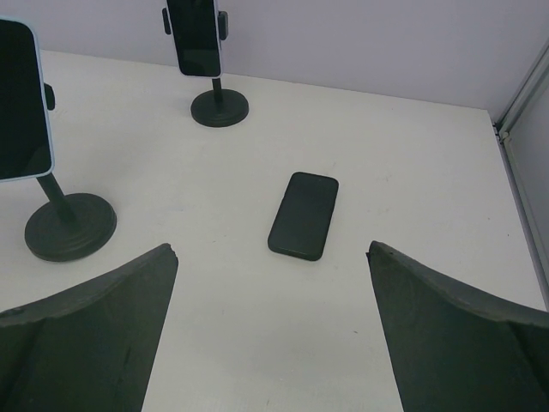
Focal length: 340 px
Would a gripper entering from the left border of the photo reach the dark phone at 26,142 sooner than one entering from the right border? yes
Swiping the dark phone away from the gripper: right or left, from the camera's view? left
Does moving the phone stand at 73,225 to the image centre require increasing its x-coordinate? yes
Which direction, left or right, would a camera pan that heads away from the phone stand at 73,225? right
